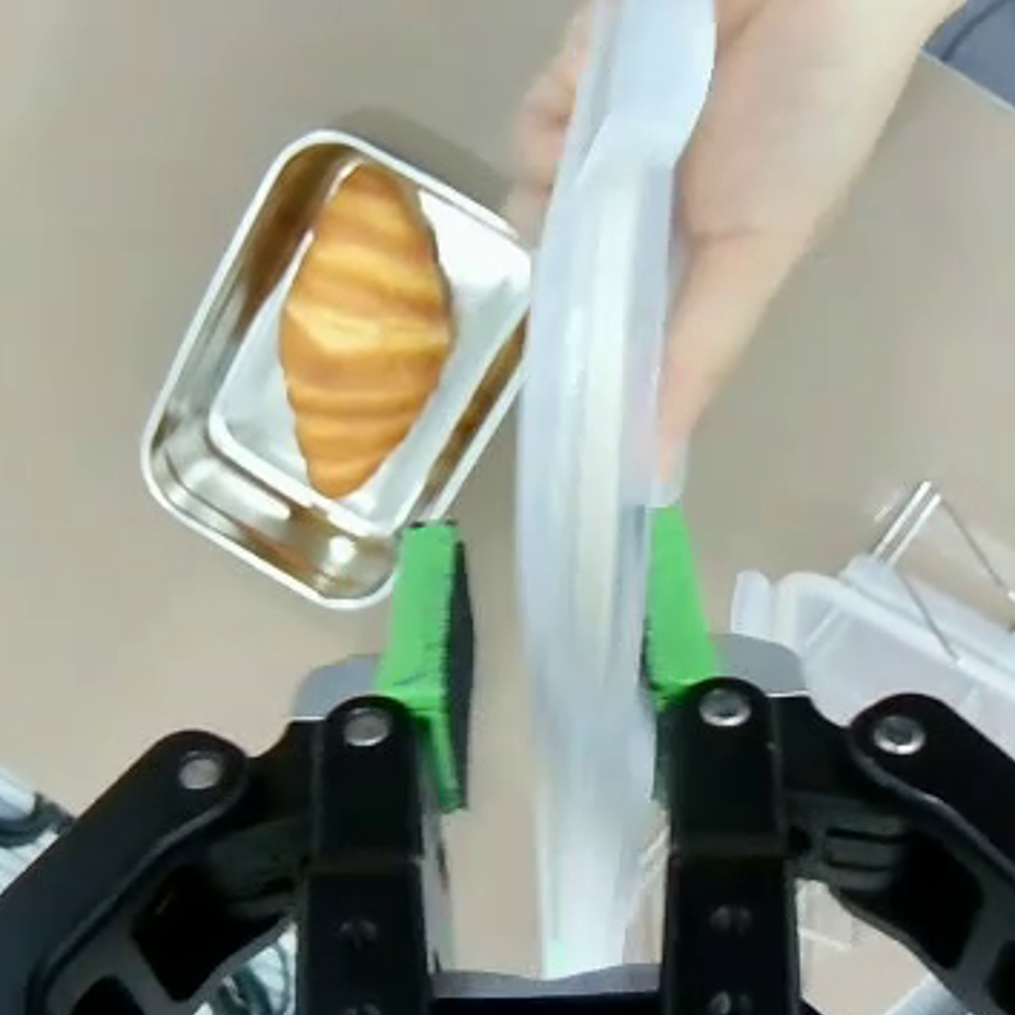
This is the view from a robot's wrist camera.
Measured side to side, is the croissant at pixel (368, 328) larger than 3 cm?

yes

Give an estimate of the overall length of the croissant at pixel (368, 328).

In real life, the croissant at pixel (368, 328) is about 12.9 cm long.

